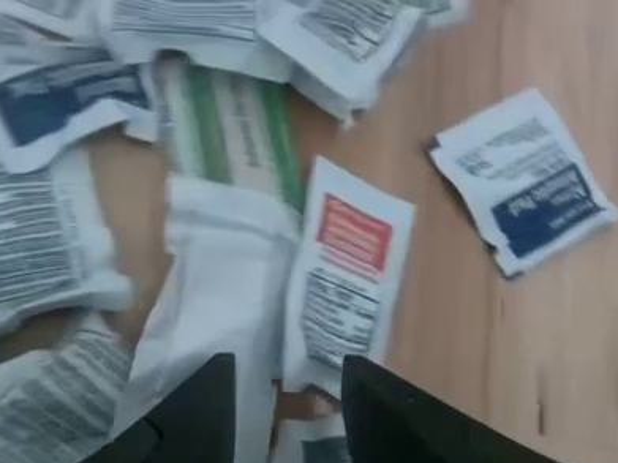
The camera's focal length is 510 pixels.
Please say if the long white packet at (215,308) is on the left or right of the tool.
Left

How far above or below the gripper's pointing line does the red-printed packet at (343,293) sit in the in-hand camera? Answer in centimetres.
1.1 centimeters up

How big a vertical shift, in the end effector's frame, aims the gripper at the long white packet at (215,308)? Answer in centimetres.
1.2 centimeters up

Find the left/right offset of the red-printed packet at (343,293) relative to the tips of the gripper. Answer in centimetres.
1.4 centimeters to the right

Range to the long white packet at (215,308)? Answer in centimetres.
Roughly 11.2 centimeters

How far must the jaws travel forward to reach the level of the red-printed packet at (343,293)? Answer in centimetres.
Roughly 1.9 centimeters

